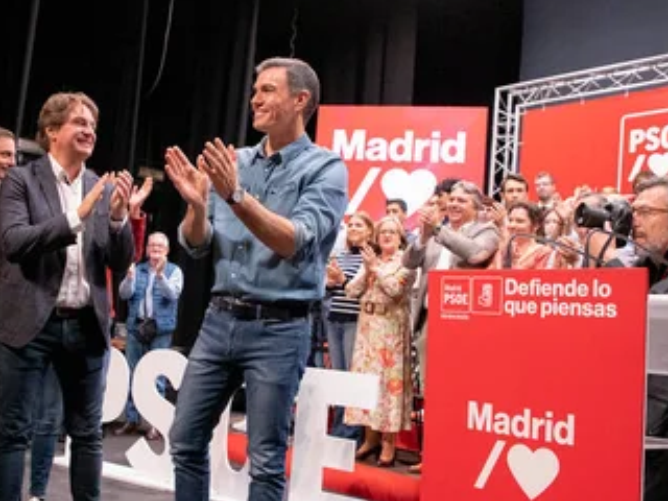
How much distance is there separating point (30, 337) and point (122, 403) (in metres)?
2.00

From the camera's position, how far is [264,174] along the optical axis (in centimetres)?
275

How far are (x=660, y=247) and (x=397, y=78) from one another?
23.7 feet

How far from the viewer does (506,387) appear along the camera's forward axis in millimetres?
1862

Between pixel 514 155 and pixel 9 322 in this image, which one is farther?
pixel 514 155

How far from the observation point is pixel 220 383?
2.62 metres

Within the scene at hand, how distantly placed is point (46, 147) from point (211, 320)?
1.05m

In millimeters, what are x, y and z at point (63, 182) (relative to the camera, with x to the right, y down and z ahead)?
(-1000, -253, 2994)

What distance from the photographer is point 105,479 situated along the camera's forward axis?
15.0ft

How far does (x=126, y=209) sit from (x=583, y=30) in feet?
24.1

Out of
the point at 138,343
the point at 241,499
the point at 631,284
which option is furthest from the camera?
the point at 138,343

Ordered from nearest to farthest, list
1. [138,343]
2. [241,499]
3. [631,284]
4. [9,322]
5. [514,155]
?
[631,284]
[9,322]
[241,499]
[138,343]
[514,155]

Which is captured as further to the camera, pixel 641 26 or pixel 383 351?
pixel 641 26

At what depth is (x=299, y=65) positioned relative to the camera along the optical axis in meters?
2.71

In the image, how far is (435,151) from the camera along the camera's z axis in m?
7.65

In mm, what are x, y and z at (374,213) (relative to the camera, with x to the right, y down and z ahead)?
(359, -333, 7761)

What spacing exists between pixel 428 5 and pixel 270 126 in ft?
26.4

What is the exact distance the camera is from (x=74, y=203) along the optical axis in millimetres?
2994

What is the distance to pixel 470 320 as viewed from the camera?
77.0 inches

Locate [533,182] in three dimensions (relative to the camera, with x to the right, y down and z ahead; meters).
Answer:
(1.77, -0.61, 7.83)

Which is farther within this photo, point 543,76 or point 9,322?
point 543,76

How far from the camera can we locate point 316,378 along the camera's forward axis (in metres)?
3.93

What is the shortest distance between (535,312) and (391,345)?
3.31 meters
